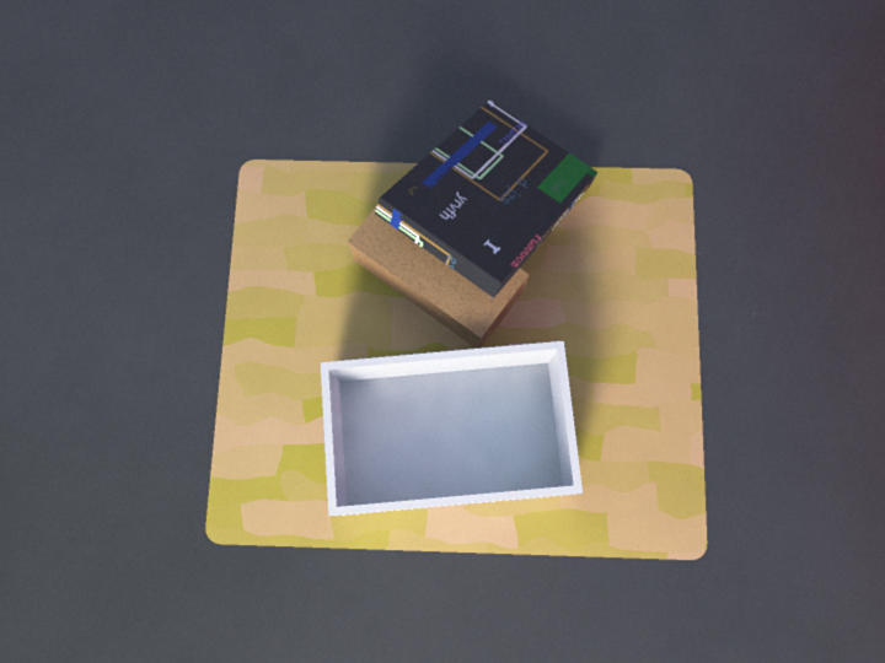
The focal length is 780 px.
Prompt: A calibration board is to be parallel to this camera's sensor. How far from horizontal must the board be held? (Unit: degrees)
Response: 13

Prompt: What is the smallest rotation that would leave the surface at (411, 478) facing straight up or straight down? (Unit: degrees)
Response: 0

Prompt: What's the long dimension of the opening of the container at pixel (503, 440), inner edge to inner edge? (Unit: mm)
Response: 114

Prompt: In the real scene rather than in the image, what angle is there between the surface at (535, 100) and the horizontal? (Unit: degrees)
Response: 0

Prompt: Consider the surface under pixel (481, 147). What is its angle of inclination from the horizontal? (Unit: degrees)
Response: 25

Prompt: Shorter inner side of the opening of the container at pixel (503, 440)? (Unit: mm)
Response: 67

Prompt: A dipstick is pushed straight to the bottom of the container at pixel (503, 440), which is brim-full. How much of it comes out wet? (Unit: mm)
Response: 38

